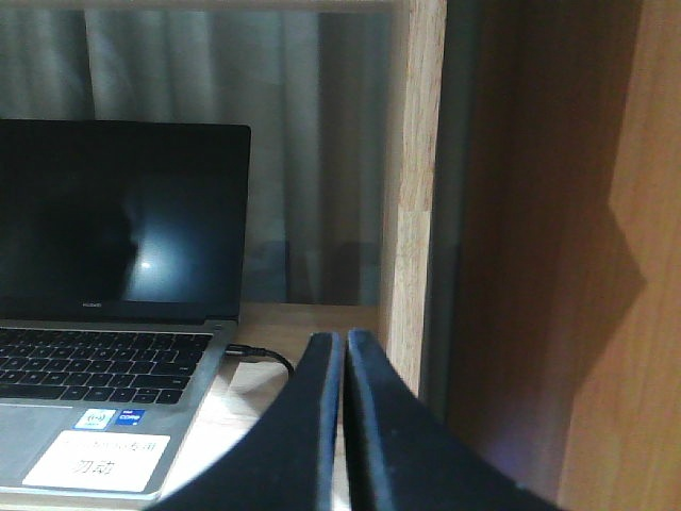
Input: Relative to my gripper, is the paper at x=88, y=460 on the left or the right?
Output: left
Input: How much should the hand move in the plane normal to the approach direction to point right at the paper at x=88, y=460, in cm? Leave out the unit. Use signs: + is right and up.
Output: (-17.1, -20.4)
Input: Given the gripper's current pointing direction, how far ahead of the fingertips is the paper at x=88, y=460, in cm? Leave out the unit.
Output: 18.7
